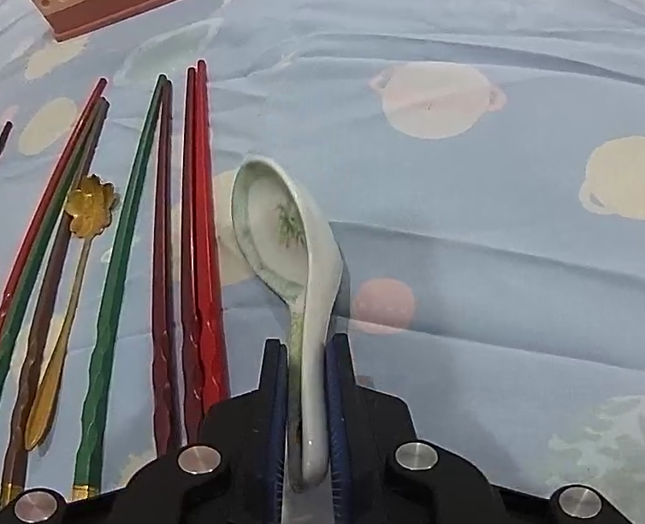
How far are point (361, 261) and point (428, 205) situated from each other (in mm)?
28

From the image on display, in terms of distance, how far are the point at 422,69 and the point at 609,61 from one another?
7.6cm

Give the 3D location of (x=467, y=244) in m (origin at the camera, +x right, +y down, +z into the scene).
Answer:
(0.044, -0.005, 0.157)

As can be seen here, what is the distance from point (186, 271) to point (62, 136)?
14.5 centimetres

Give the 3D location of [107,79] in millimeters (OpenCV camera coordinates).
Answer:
(-125, -105, 276)

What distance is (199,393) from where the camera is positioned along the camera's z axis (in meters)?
0.156

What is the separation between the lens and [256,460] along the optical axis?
0.077 meters

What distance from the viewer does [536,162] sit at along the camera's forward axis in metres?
0.163

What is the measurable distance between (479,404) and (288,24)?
19.8 cm

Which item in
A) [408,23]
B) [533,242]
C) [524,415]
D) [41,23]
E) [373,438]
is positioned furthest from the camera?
[41,23]

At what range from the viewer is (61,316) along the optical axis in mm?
195

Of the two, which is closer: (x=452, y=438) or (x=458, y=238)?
(x=452, y=438)

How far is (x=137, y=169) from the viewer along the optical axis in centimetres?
21.8

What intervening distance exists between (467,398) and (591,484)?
0.136 ft

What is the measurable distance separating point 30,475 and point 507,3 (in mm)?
272

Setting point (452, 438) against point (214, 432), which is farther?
point (452, 438)

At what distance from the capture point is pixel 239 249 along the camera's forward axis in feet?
0.541

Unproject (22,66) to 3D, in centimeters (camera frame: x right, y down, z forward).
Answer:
(-22.7, -14.5, 33.5)

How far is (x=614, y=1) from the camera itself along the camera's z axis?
18.7 centimetres

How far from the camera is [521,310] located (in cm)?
14.1

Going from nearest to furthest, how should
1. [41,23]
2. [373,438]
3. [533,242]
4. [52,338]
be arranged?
[373,438], [533,242], [52,338], [41,23]

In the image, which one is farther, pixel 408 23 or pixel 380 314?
pixel 408 23

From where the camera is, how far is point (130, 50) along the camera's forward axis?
0.284 m
